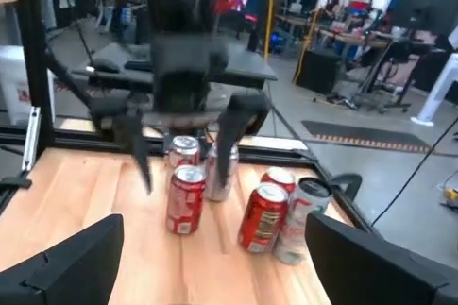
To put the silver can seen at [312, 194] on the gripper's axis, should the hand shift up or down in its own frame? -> Down
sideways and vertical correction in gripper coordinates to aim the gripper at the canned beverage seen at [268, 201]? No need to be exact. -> Right 0.12 metres and down 0.17 metres
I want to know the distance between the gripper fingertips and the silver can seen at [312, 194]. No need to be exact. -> 0.41 metres
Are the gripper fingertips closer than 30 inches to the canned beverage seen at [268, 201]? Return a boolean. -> True
